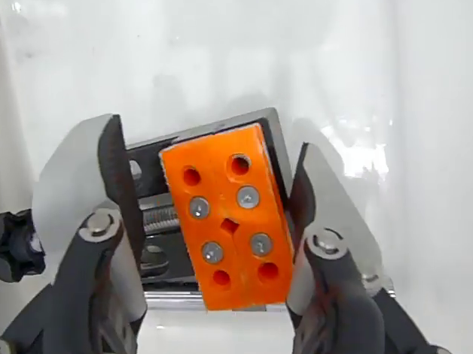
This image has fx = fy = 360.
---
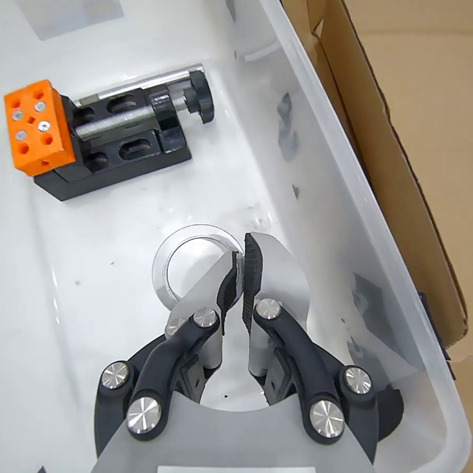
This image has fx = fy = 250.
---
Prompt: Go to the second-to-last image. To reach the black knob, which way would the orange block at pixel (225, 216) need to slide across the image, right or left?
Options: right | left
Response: left

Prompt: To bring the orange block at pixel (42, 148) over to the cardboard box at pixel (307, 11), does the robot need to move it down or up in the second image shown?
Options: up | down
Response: up

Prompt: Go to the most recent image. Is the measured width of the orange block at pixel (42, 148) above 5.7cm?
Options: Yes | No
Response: No

